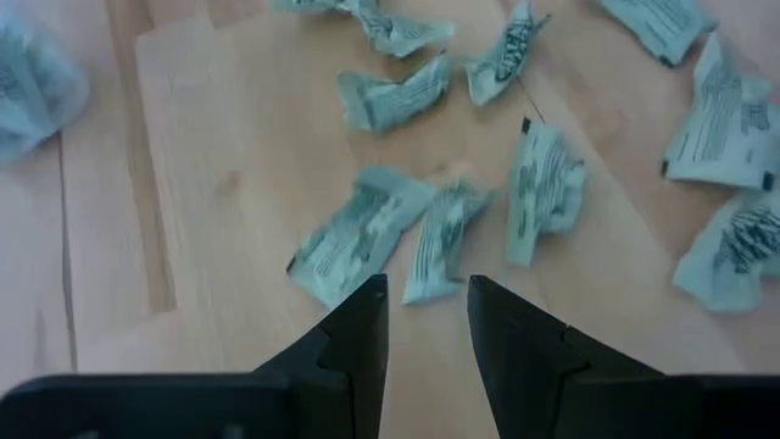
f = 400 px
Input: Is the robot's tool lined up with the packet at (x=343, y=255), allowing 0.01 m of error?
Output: nope
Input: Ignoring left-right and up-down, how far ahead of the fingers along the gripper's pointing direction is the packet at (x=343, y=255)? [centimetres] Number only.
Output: 3.6
